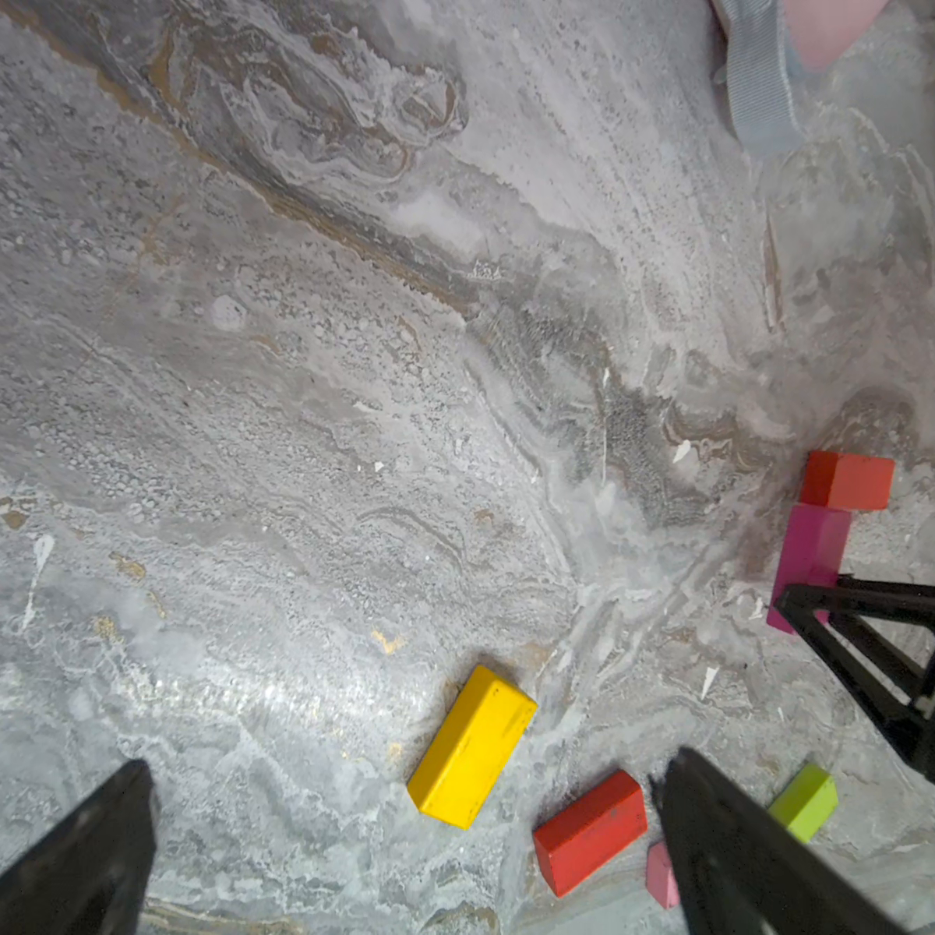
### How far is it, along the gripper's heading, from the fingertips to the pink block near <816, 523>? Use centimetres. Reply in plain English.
The forward offset of the pink block near <816, 523> from the gripper's fingertips along the approach axis is 17.2 centimetres.

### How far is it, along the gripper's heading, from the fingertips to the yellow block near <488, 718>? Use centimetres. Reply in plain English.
The forward offset of the yellow block near <488, 718> from the gripper's fingertips along the approach axis is 9.0 centimetres.

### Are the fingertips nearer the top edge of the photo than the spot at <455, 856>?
Yes.

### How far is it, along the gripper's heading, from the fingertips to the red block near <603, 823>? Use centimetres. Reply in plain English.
The forward offset of the red block near <603, 823> from the gripper's fingertips along the approach axis is 9.8 centimetres.

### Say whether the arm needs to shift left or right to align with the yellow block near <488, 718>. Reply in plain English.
With respect to the fingers, the yellow block near <488, 718> is located on the right.

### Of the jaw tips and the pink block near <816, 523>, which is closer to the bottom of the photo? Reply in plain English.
The jaw tips are nearer the bottom of the photo than the pink block near <816, 523>.

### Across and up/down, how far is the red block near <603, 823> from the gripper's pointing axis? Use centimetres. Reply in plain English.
Aligning the claw with the red block near <603, 823> in the gripper's frame takes 9.6 centimetres to the right and 17.3 centimetres down.

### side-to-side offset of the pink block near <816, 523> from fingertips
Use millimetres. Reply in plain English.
The side offset from the fingertips to the pink block near <816, 523> works out to 212 millimetres to the right.

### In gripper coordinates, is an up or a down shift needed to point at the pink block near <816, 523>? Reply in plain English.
In the gripper frame, the vertical direction toward the pink block near <816, 523> is down.

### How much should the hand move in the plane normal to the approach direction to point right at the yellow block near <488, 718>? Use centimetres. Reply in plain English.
The sideways and vertical offset from the gripper's axis to the yellow block near <488, 718> is 3.2 centimetres to the right and 9.4 centimetres down.

